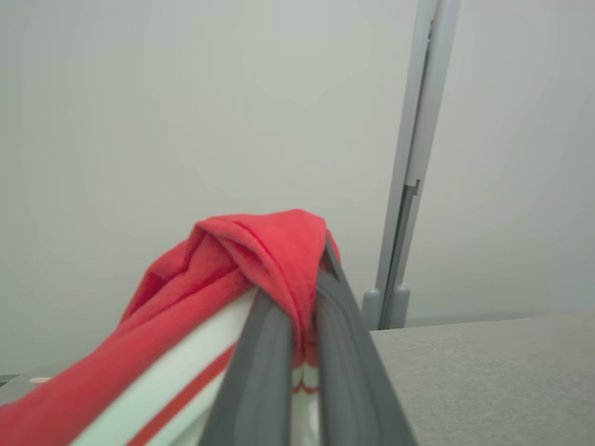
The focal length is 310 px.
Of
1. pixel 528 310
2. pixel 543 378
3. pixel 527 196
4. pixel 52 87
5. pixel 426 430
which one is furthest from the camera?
pixel 528 310

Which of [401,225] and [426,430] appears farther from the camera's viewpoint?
[401,225]

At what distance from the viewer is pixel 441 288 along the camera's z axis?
74.0 centimetres

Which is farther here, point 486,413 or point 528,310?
point 528,310

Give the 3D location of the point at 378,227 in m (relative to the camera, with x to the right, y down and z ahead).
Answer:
(0.176, 0.010, 0.648)

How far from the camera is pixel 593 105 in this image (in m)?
0.597

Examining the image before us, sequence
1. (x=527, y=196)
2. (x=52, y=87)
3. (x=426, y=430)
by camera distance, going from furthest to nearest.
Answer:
(x=527, y=196) → (x=52, y=87) → (x=426, y=430)

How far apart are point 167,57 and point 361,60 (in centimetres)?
32.5

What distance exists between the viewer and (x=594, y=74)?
571 mm

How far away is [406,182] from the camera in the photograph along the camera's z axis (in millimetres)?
621

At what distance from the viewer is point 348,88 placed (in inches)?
21.07

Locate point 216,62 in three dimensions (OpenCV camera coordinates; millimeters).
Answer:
(-131, -262, 492)

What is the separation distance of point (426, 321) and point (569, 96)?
1.987 ft

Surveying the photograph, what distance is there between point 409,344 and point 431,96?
1.452 feet

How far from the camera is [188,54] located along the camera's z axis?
481 mm

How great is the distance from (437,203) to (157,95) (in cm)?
57.9

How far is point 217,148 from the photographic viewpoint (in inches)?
21.29

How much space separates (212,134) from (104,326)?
18.13 inches

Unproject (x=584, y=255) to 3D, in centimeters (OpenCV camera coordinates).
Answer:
(76.1, 8.8, 74.7)

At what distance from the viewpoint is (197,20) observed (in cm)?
46.6

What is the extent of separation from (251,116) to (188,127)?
0.358 ft

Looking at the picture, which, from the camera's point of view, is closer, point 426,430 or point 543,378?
point 426,430

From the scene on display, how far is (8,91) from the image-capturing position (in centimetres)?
46.1
